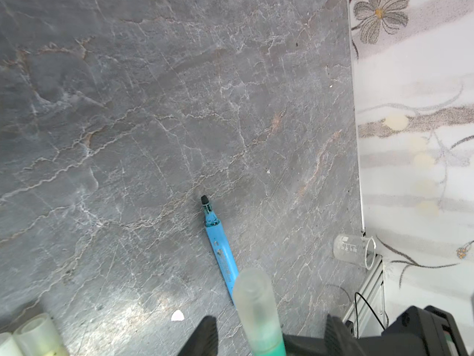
Q1. The pale translucent cap at (39, 339) closer than 60 millimetres to the fingertips? Yes or no?
A1. No

Q2. The blue pen at (214, 227) closer than 200 millimetres to the fingertips? Yes or no?
A2. Yes

